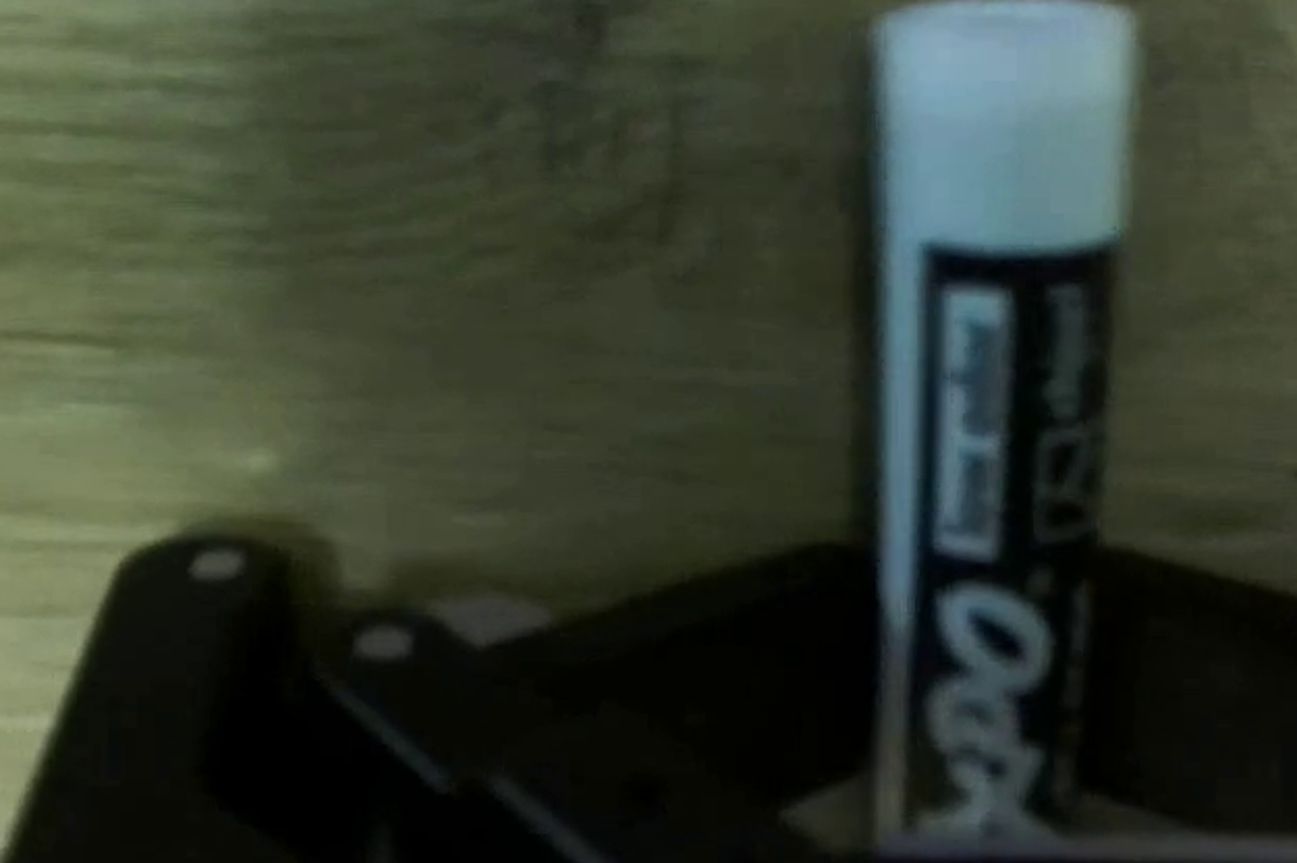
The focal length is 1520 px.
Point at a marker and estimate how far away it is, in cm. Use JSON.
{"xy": [1005, 75], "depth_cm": 11.4}
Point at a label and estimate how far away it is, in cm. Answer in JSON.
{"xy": [1013, 324], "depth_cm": 11.9}
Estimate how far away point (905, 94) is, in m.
0.12
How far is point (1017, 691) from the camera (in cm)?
12.9
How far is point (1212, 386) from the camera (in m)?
0.14
